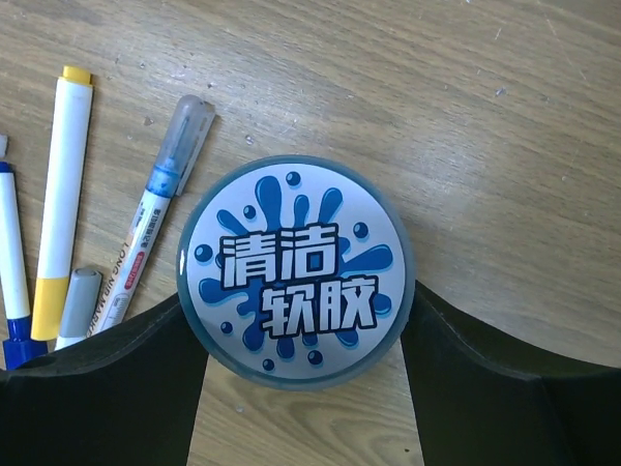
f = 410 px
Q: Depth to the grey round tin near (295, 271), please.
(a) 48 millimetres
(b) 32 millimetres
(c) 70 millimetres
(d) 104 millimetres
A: d
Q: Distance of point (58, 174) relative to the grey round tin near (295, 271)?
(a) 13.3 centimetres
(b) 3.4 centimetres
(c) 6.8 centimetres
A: a
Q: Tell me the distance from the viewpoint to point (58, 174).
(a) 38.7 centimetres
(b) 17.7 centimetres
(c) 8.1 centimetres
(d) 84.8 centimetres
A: b
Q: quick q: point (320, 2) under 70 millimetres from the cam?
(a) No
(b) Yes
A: a
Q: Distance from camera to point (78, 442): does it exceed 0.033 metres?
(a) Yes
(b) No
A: a
